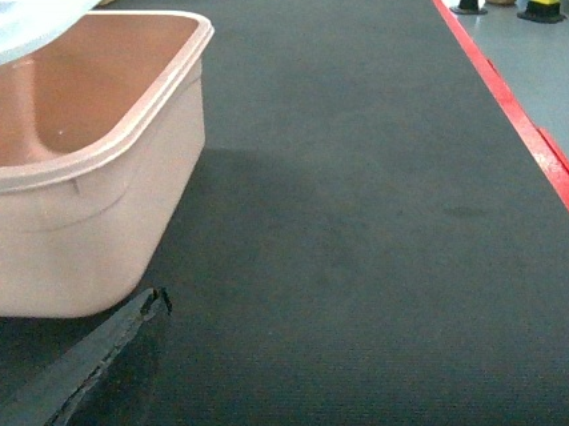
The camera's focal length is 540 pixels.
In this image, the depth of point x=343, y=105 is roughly 71.1 cm.
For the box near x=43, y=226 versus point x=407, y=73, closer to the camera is the box near x=43, y=226.
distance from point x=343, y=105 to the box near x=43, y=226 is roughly 47.0 cm
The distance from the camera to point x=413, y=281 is 41.7 cm.
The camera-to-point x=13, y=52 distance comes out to 28.1 cm.
